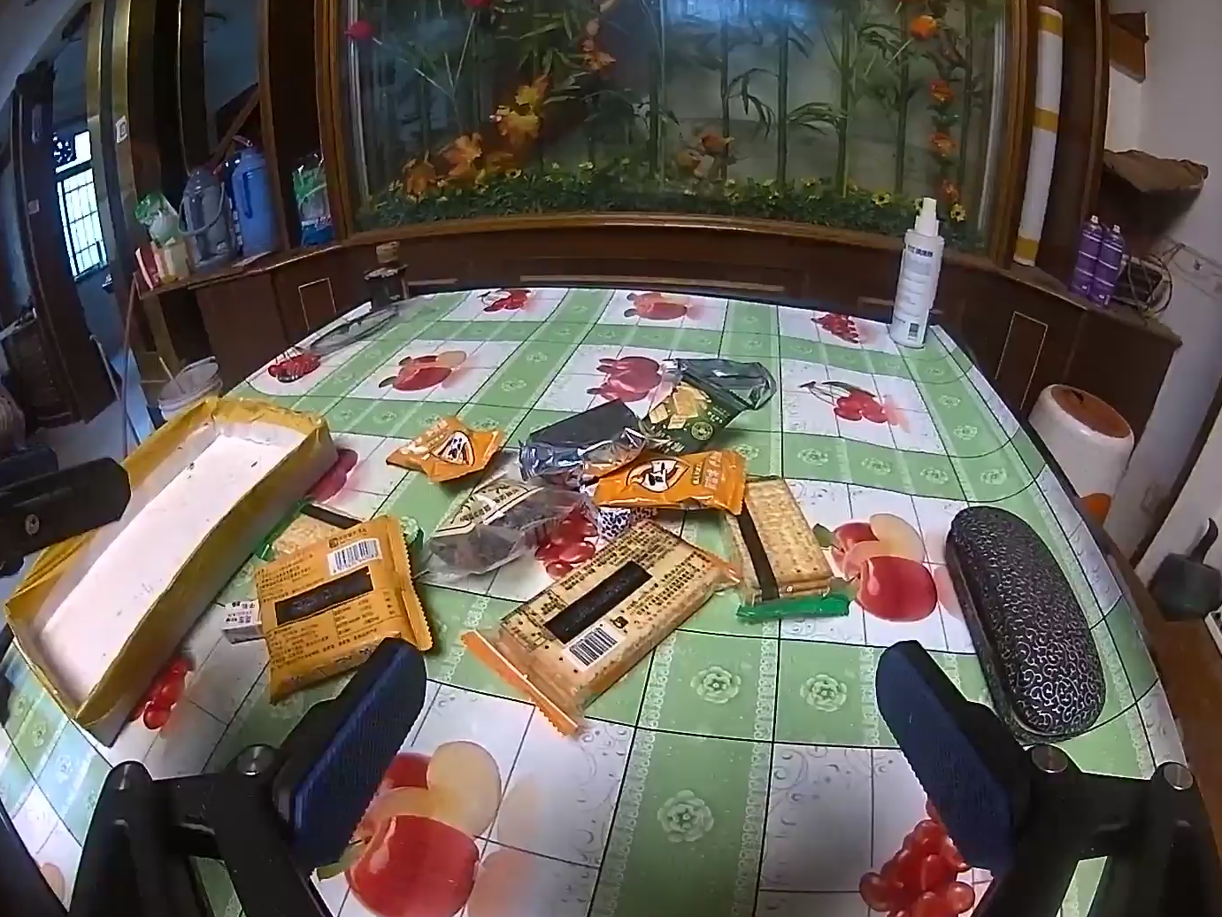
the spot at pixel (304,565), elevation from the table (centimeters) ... 3.4
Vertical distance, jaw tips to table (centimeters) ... 11.0
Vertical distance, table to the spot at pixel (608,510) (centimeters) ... 2.1
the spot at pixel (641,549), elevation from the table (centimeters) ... 2.0
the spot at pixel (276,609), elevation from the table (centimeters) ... 2.8
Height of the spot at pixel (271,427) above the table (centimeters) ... 2.2
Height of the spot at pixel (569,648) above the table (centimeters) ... 2.1
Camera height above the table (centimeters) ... 21.9
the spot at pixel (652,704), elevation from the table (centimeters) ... 0.0
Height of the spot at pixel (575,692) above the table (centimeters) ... 1.7
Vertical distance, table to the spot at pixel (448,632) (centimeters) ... 0.0
